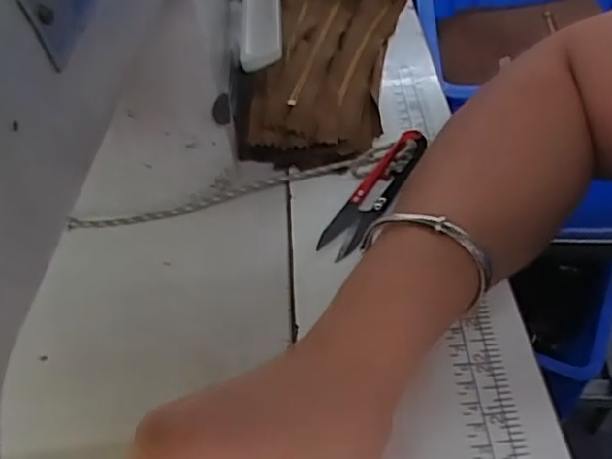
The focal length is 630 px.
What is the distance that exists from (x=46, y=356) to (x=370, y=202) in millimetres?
186

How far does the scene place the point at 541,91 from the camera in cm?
32.1

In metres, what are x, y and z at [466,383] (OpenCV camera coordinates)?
(0.072, 0.070, 0.281)

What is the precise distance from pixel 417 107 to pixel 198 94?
0.541ft

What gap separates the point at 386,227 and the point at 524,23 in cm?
67.0

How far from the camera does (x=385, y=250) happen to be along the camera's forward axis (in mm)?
269

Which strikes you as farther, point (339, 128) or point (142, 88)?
point (339, 128)

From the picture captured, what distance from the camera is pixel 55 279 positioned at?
1.118 feet

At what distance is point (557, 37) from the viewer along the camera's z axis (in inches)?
13.34

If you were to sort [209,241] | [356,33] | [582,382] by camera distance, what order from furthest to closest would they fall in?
1. [582,382]
2. [356,33]
3. [209,241]

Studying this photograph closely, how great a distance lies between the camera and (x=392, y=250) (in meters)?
0.27

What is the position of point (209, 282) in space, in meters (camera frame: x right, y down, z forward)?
(-0.051, 0.028, 0.333)

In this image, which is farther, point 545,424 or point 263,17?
point 263,17

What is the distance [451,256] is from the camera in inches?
10.36

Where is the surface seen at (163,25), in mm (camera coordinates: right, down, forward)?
(-66, -95, 298)

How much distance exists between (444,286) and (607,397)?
770 mm

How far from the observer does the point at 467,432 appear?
10.44 inches

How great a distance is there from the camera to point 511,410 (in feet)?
0.89

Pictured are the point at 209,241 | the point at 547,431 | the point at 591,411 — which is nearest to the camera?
the point at 547,431

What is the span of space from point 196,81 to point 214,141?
0.04 metres

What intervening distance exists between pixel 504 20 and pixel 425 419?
70.0cm

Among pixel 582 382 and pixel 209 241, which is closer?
pixel 209 241

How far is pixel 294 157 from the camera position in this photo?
384 mm
